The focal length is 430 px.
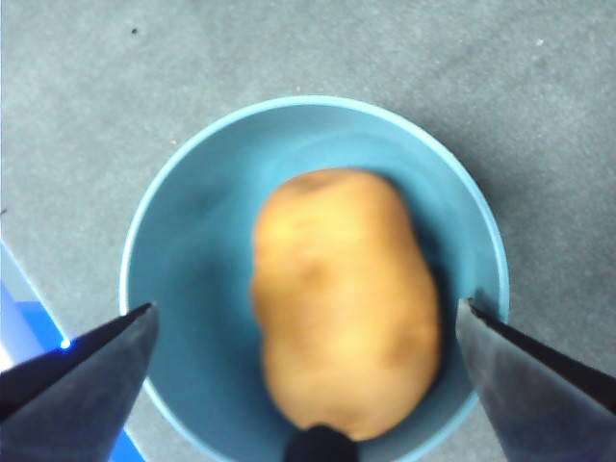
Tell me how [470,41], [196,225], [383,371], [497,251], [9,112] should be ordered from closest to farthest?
1. [383,371]
2. [497,251]
3. [196,225]
4. [470,41]
5. [9,112]

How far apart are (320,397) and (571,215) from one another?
0.419 feet

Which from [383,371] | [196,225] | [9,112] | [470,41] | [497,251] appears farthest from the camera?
[9,112]

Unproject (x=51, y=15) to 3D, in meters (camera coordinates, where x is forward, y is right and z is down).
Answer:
(0.211, -0.129, -0.104)

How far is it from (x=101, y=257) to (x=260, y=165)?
0.10m

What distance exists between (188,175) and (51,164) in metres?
0.10

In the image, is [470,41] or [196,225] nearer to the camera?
[196,225]

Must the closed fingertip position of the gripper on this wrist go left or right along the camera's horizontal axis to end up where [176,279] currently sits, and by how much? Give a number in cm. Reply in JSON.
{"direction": "left", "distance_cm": 5.2}

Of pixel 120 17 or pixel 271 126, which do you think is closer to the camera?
pixel 271 126

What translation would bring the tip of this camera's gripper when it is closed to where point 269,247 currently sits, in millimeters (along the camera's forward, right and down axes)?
(11, -15, -20)

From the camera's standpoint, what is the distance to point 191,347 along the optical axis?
160 mm

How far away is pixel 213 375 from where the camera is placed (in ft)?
0.53

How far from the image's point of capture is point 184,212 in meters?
0.16

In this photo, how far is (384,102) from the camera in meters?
0.19

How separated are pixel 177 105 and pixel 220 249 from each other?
7.3 cm

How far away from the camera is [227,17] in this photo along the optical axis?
20.0 centimetres

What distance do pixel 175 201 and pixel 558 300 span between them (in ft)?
0.51

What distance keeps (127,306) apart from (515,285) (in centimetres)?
14.9

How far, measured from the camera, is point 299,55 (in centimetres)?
19.6

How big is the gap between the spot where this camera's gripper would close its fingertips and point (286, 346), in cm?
3.4

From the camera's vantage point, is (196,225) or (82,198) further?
(82,198)

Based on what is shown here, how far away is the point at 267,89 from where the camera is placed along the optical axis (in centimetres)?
19.7

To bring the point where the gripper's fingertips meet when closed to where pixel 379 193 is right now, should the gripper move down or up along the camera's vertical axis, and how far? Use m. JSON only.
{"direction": "up", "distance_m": 0.037}

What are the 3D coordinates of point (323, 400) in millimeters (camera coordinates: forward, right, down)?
(130, 2, 51)

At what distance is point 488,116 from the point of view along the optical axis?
185 mm

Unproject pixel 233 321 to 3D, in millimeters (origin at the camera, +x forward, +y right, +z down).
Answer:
(183, -35, 39)

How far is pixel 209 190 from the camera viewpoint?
0.16 m
